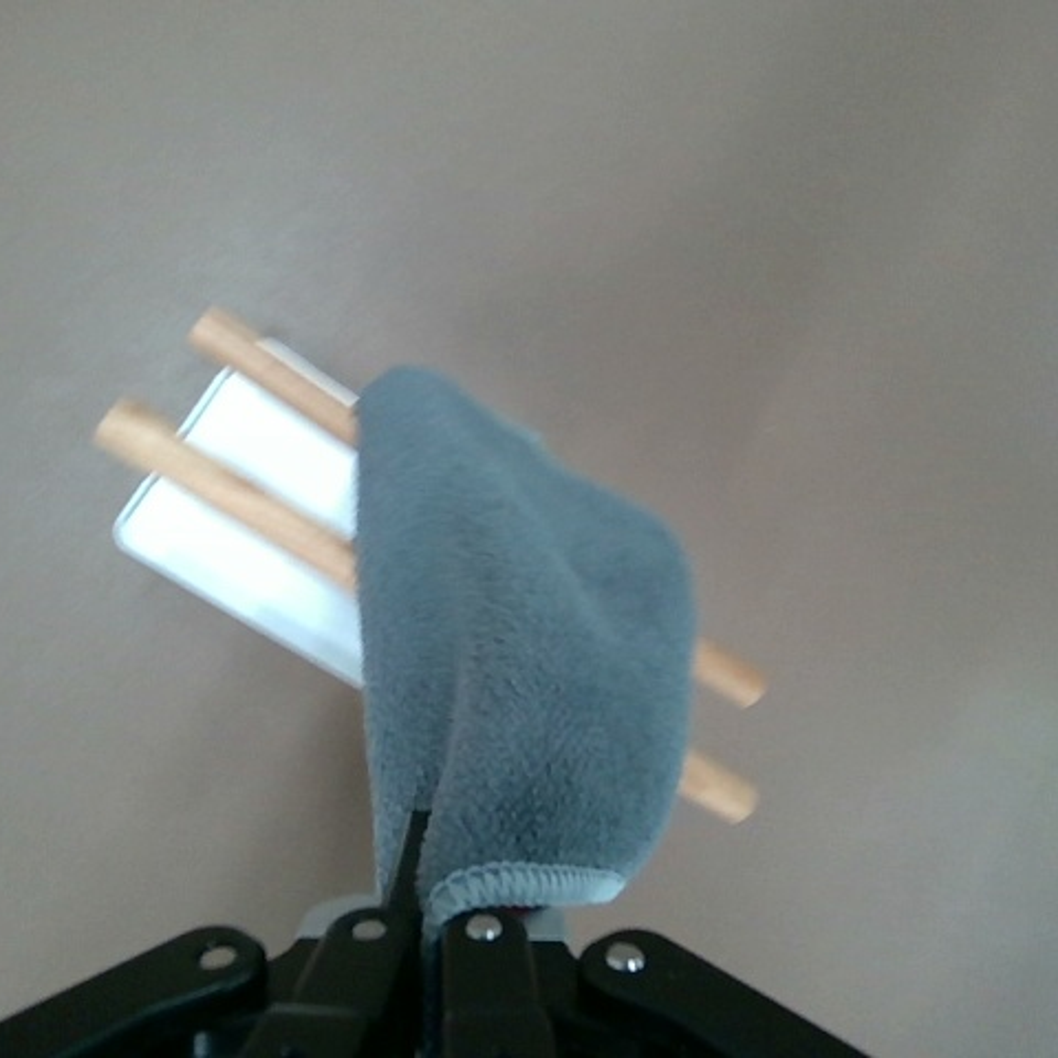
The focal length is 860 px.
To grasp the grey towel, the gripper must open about 0.07 metres.
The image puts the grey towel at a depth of 0.16 metres.
